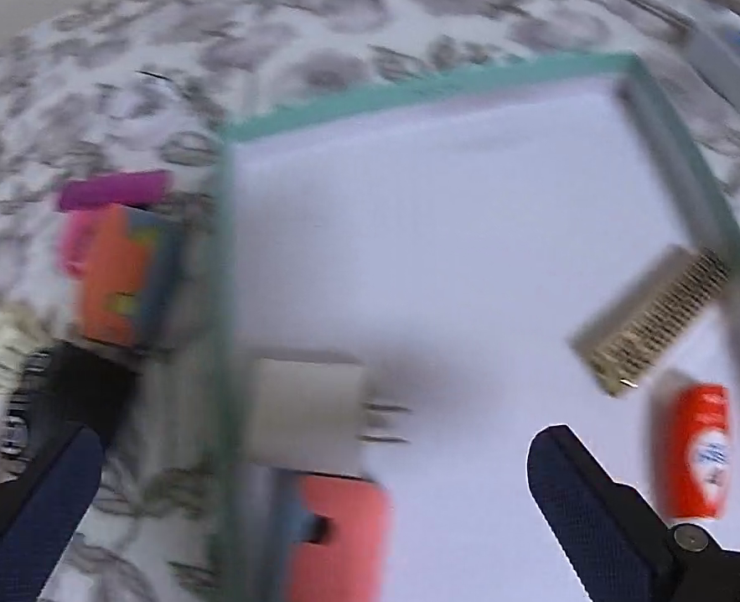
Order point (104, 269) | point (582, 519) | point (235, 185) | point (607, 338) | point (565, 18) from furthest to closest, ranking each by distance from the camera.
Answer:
point (565, 18) → point (235, 185) → point (104, 269) → point (607, 338) → point (582, 519)

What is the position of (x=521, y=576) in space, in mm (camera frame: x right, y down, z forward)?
(60, 104, 171)

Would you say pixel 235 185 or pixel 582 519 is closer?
pixel 582 519

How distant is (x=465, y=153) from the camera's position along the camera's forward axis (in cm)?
25.1

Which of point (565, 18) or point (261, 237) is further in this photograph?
point (565, 18)

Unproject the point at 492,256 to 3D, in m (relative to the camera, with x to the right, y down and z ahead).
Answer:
(0.055, -0.019, 0.226)

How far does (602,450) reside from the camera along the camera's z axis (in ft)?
0.61

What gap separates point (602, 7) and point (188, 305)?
32.7cm

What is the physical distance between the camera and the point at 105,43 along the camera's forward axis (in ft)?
1.20

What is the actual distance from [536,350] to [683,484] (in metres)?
0.08

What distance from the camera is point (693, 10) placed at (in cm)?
28.1

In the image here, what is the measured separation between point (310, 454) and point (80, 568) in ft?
0.45

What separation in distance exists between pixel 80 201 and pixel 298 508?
0.677 ft

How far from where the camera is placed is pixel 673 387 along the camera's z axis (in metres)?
0.19

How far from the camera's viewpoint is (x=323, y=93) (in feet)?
0.94

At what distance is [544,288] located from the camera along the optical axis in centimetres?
21.7

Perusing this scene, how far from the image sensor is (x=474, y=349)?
211 millimetres

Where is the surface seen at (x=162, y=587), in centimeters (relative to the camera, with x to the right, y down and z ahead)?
(-8.7, 12.8, 18.9)

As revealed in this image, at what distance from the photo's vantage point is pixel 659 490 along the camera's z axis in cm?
17.4

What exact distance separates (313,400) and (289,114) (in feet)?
0.48

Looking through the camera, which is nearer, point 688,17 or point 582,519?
point 582,519

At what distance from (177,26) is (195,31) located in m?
0.03

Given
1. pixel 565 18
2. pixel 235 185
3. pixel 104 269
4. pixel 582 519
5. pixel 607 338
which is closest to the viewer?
pixel 582 519
